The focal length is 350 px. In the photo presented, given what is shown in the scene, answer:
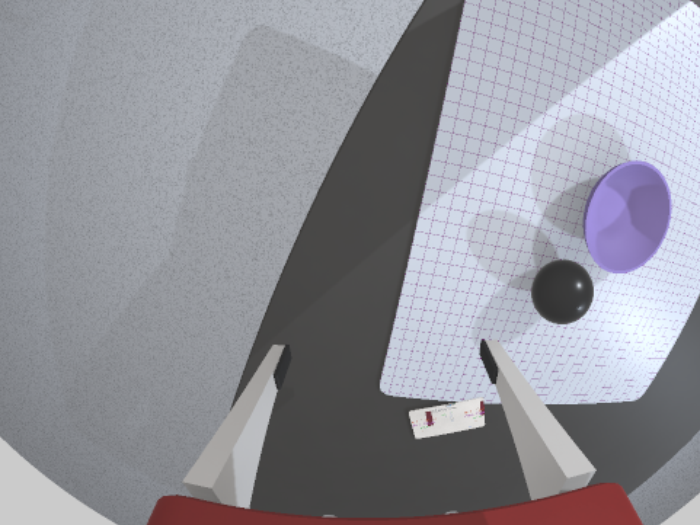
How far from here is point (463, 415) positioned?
0.357m

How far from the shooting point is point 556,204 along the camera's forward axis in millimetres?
254

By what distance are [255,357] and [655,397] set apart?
1.838 feet

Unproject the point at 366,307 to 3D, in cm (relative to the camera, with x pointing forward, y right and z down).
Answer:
(31.2, 1.4, 4.1)

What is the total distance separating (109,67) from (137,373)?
1.167 meters

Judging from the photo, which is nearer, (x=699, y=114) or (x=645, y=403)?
(x=699, y=114)

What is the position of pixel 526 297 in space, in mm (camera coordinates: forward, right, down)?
(291, 163, 33)

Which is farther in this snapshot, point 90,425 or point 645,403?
point 90,425

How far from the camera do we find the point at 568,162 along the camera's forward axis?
23.9 centimetres

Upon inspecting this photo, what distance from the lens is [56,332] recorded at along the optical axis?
1.249 metres

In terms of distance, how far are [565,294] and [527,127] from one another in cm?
13.7

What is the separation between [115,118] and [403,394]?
110.1cm

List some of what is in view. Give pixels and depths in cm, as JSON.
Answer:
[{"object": "card", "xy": [448, 418], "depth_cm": 36.0}, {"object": "ball", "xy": [562, 291], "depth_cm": 23.2}, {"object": "bowl", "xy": [627, 217], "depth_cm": 24.5}]

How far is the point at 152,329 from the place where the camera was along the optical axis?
114.1cm

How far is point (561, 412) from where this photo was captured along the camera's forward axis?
355mm

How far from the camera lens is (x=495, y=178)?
252 mm

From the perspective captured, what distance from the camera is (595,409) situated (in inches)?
13.88
